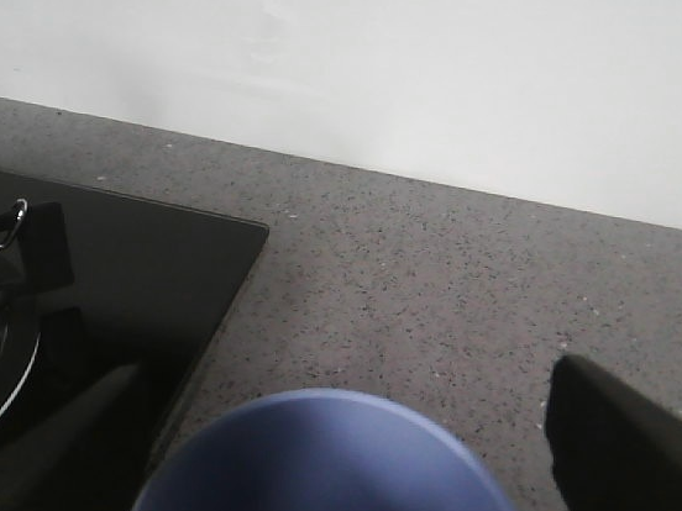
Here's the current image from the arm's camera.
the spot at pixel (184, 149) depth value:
460 mm
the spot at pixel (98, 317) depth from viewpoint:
313 mm
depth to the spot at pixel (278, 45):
435 mm
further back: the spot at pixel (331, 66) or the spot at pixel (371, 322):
the spot at pixel (331, 66)
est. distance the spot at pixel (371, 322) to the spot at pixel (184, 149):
218 mm
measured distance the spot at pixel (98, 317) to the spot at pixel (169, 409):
71 mm
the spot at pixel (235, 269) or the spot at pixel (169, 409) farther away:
the spot at pixel (235, 269)
